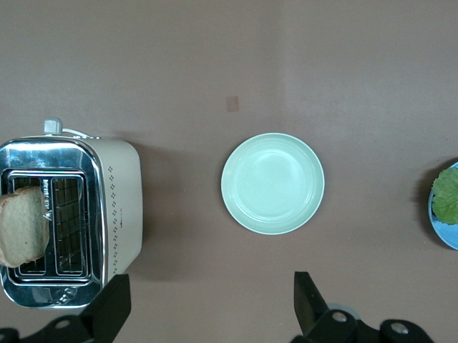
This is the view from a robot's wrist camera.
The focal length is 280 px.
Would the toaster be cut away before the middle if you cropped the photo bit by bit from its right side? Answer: no
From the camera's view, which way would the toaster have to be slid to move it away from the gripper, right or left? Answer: left
